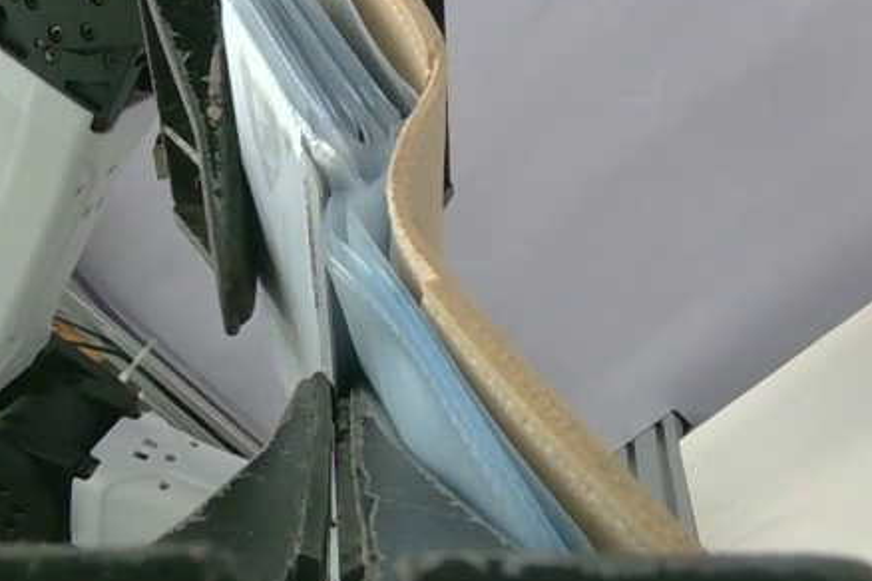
<question>right of the claw: the beige cover at (626, 522)?</question>
<answer>yes</answer>
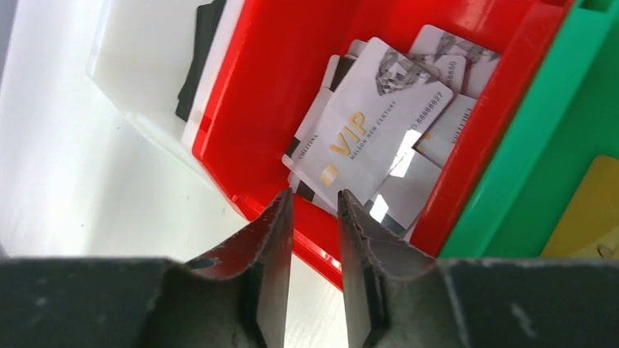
<question>right of the claw: the green bin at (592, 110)?</question>
<answer>yes</answer>
